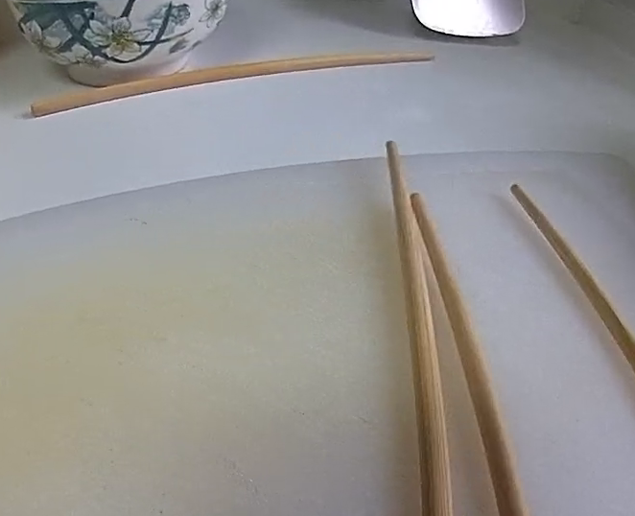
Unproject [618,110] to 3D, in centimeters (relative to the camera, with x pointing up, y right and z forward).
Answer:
(11.2, 21.1, 36.8)

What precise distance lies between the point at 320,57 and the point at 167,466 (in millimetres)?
258

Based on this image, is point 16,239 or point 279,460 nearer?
point 279,460

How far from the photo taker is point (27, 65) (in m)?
0.304

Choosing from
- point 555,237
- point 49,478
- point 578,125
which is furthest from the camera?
point 578,125

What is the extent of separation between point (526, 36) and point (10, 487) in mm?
478

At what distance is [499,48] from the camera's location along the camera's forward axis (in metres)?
0.405

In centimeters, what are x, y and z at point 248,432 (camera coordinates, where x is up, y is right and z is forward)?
(-4.0, -1.6, 13.2)

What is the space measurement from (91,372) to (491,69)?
32.6cm

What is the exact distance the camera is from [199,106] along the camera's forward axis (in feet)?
0.888

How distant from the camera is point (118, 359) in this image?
14.2 centimetres

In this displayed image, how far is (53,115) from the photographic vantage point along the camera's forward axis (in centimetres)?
25.9

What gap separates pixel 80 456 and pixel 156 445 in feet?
0.060

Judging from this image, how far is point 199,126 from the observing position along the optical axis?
0.257 metres

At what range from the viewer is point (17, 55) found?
31.6 cm

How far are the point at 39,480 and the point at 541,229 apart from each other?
0.187 metres

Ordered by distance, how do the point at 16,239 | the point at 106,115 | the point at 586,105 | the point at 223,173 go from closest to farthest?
the point at 16,239 → the point at 223,173 → the point at 106,115 → the point at 586,105

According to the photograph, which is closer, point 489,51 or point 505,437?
point 505,437

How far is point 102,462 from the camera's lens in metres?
0.120

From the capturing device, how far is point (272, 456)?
128mm

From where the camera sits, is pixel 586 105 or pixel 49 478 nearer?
pixel 49 478

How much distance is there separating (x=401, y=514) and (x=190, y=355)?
0.066 meters

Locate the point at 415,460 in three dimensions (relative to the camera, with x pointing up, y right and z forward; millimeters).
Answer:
(-47, 24, 132)
